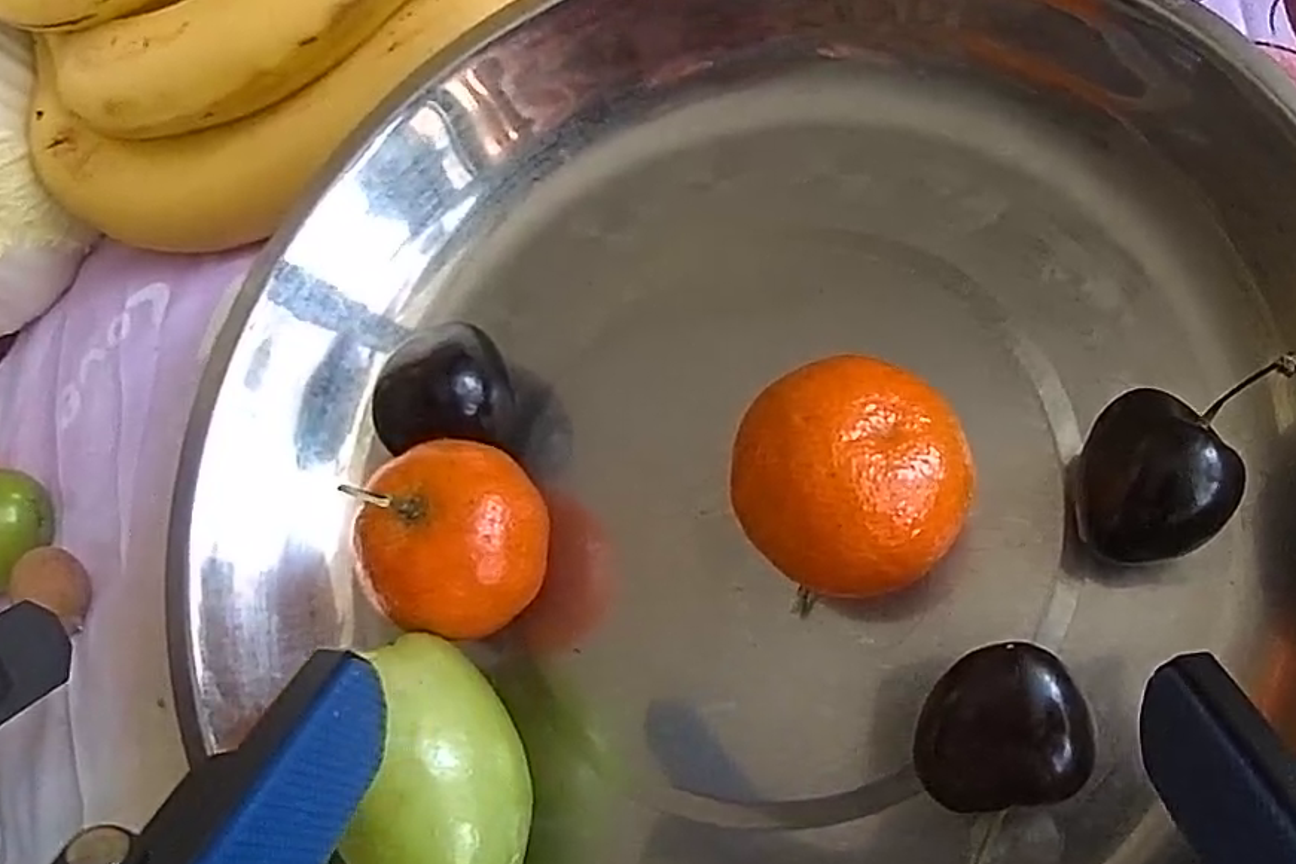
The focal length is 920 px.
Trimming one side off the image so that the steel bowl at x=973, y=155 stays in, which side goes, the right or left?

left

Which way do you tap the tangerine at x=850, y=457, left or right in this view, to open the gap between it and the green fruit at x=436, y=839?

right

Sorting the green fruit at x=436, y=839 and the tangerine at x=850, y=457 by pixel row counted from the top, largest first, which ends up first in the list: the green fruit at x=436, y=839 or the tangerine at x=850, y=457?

the green fruit

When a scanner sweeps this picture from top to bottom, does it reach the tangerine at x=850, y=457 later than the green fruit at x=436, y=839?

no

